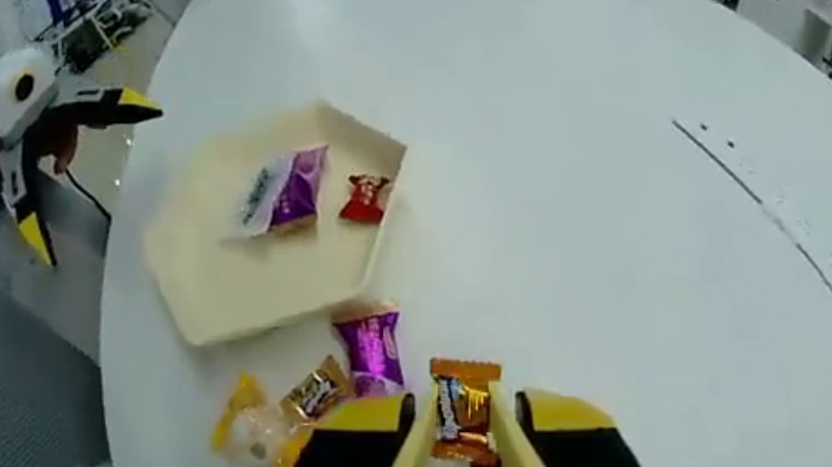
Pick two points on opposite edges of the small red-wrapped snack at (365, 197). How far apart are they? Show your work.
Actual size ≈ 3.3 cm
Endpoints: (359, 223), (370, 177)
Size in pixels = √((370 - 359)² + (223 - 177)²) = 47 px
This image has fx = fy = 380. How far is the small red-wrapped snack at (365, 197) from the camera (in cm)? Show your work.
Distance from the camera = focal length · actual size / size in pixels = 380 · 3.3 / 47 = 26.7 cm
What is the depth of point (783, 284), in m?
0.228
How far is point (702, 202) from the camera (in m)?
0.279
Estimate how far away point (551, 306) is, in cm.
22.9
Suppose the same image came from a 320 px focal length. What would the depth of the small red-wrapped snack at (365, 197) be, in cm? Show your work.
Distance from the camera = focal length · actual size / size in pixels = 320 · 3.3 / 47 = 22.5 cm
